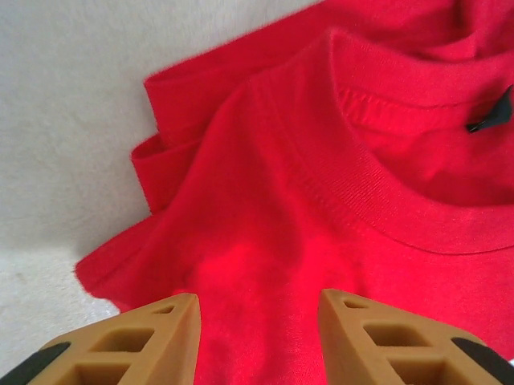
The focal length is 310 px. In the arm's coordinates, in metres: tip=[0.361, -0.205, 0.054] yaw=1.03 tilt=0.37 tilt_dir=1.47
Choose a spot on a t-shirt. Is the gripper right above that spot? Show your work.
T-shirt: at (313, 162)
Where the gripper would land: (235, 266)
Error right in the picture ≈ 0.028 m
Error up in the picture ≈ 0.038 m
Picture right, in the arm's axes = (cos(yaw), sin(yaw)) = (cos(1.03), sin(1.03)) = (0.515, 0.857)
Picture up, in the arm's axes = (-sin(yaw), cos(yaw)) = (-0.857, 0.515)
Move = error right * picture right + error up * picture up = 0.028 * (0.515, 0.857) + 0.038 * (-0.857, 0.515) = (-0.018, 0.044) m
New position = tip + move = (0.361, -0.205) + (-0.018, 0.044) = (0.343, -0.161) m
Length of the move = sqrt((-0.018)^2 + 0.044^2) = 0.048 m
Lined up (within 0.02 m)? 0.048 >= 0.02, so no
